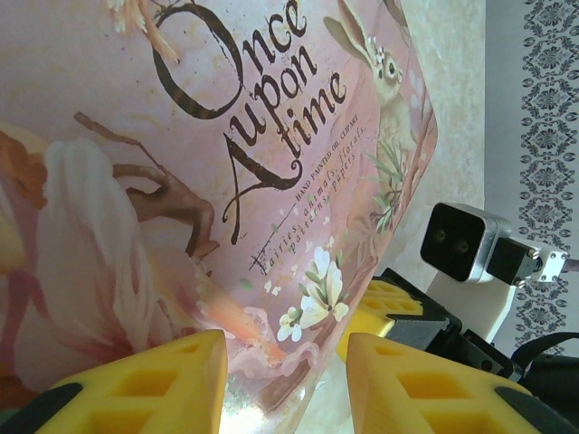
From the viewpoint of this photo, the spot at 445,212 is 9 in away.
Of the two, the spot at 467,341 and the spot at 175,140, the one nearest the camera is the spot at 175,140.
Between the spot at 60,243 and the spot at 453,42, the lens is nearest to the spot at 60,243.
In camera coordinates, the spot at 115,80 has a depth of 3 in.
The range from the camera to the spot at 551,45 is 21 in.
